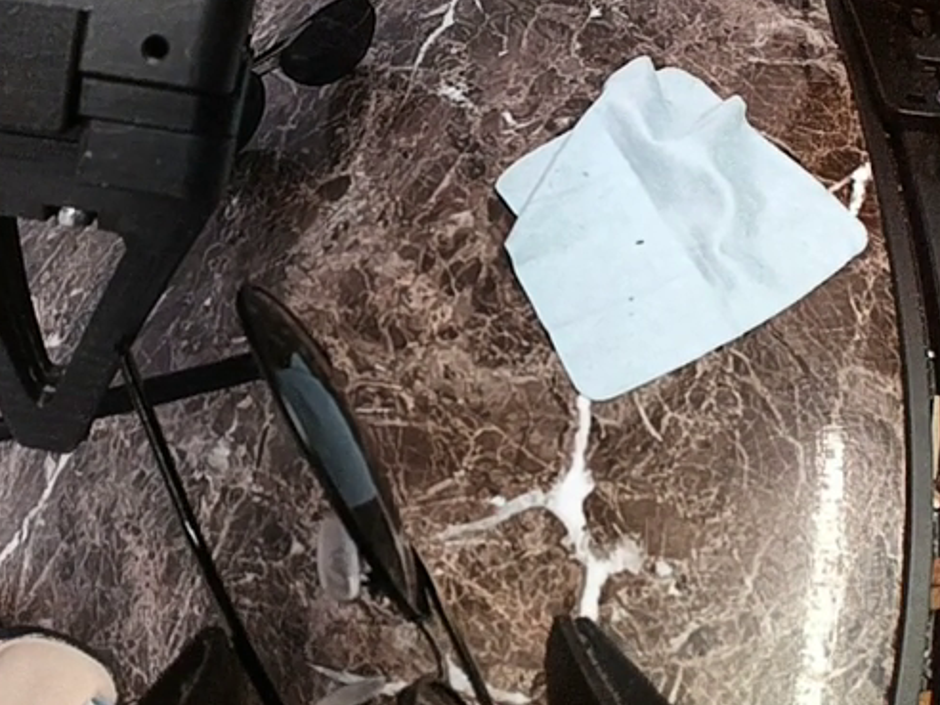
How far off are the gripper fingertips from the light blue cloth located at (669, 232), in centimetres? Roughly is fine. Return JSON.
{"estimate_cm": 19}

